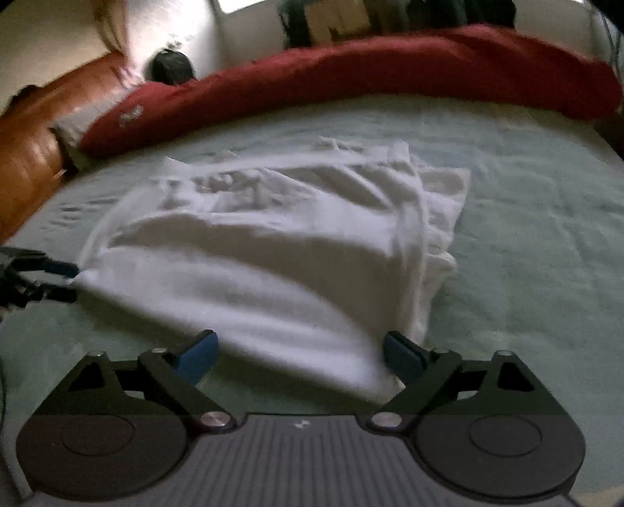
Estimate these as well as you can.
Query: For the surface at 376,245 and the surface at 447,346, which is farther from the camera?
a) the surface at 447,346
b) the surface at 376,245
Result: b)
Query: How far apart, point to point, are the surface at 378,401 and the surface at 362,245?
a) 9.4 cm
b) 4.6 cm
Result: a)
Query: What is the distance between the camera and the surface at 121,298?
a) 2.4 cm
b) 21.6 cm
c) 10.4 cm
d) 5.0 cm
Result: b)
Query: Depth to the surface at 362,245, please.
a) 17.9 cm
b) 10.0 cm
c) 31.9 cm
d) 5.6 cm
Result: a)
Query: is the surface at 441,243 closer than 10 cm to the camera
a) Yes
b) No
Result: b)
